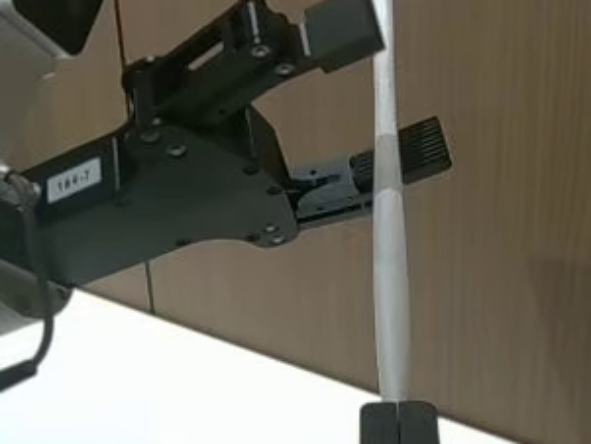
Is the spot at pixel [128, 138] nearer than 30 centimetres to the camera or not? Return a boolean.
True

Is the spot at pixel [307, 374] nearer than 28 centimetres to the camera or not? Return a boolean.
False

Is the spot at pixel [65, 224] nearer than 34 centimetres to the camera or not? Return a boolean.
True

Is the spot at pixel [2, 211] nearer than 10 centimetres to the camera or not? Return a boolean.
False

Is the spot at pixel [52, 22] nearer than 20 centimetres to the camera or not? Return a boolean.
False

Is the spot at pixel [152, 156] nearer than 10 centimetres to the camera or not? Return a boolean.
False

